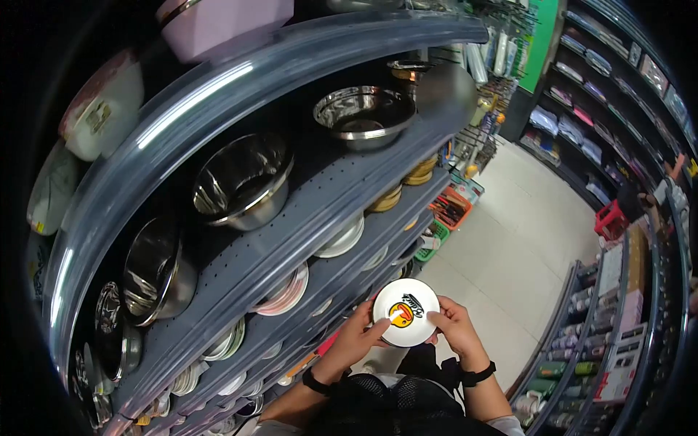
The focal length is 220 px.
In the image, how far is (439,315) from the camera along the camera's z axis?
15.15 inches

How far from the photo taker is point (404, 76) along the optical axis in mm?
398

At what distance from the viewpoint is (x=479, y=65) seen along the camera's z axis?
49.0 centimetres

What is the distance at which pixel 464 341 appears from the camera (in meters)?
0.327

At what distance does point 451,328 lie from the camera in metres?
0.338

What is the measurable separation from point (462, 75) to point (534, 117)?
2.571m

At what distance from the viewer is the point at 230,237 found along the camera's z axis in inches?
12.55

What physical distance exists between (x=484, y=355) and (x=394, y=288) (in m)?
0.223

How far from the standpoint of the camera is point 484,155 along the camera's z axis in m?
1.323

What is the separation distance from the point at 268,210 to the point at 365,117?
26.7 centimetres

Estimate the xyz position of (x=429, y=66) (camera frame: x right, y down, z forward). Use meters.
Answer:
(0.155, -0.400, 0.434)

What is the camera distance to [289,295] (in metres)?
0.442

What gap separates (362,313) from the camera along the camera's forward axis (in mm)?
377

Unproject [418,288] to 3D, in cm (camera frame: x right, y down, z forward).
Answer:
(10.0, 11.9, 41.5)

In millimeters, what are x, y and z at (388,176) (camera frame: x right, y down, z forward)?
(37, -90, 392)
